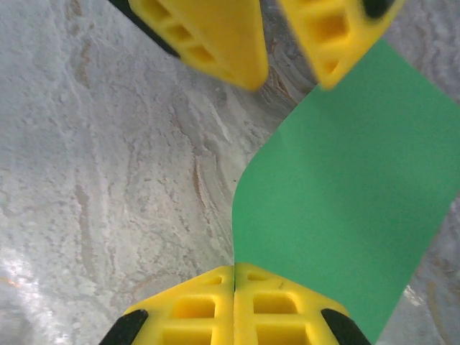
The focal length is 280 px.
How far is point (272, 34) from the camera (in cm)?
18.8
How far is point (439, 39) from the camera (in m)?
0.21
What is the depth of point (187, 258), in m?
0.13
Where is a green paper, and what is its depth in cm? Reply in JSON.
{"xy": [342, 200], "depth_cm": 14.9}
